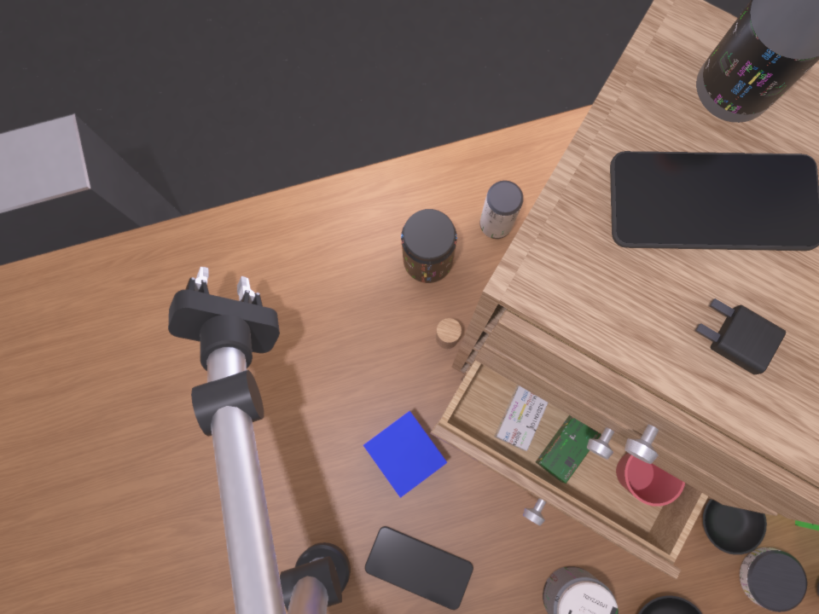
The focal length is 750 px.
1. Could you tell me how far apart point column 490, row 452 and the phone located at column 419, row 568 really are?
approximately 0.322 m
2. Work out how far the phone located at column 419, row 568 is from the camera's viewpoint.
approximately 1.102 m
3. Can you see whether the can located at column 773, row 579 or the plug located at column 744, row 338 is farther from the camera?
the can
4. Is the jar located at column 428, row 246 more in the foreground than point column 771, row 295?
no
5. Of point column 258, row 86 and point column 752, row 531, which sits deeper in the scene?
point column 258, row 86
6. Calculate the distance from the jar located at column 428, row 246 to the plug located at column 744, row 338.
approximately 0.554 m
